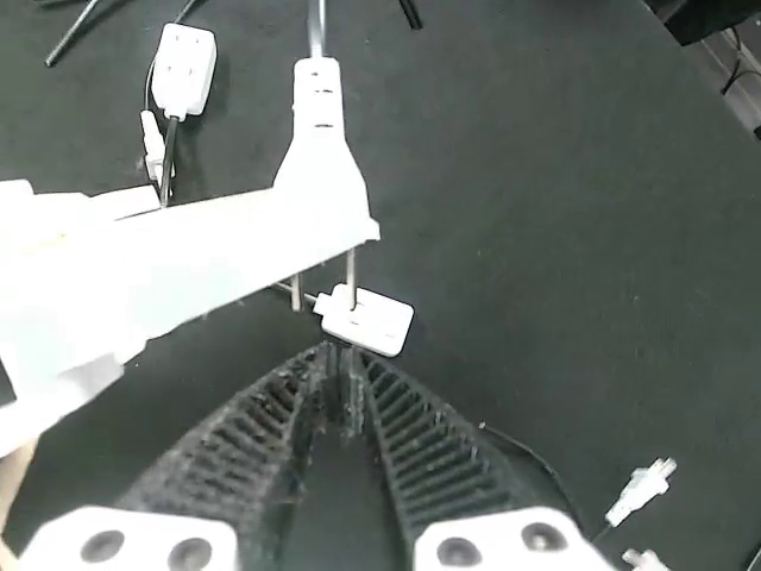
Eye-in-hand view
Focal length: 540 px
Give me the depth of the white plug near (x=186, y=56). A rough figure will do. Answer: I'd say 33 centimetres.
